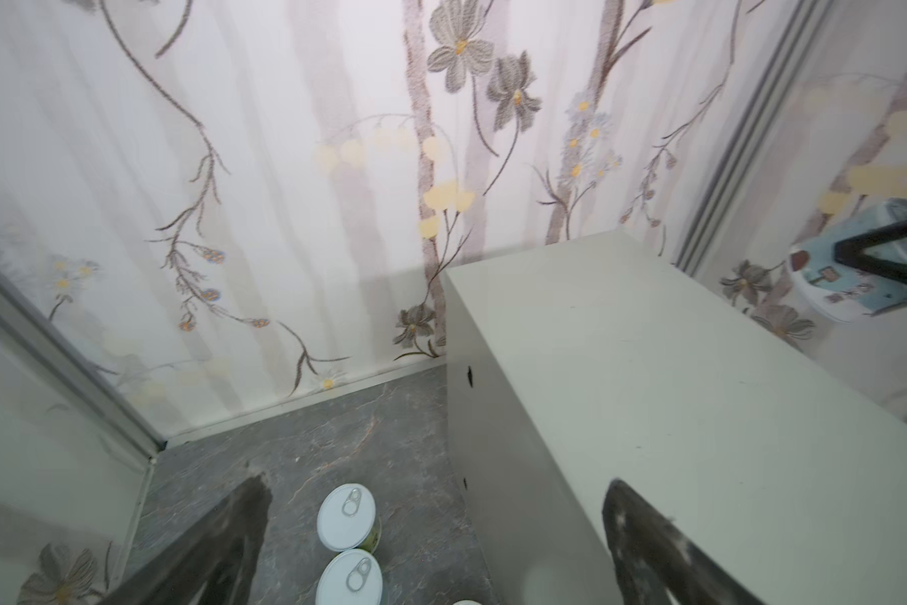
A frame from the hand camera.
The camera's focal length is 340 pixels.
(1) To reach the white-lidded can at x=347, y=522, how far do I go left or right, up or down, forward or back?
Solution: Left 10.8 centimeters, down 35.0 centimeters, forward 21.0 centimeters
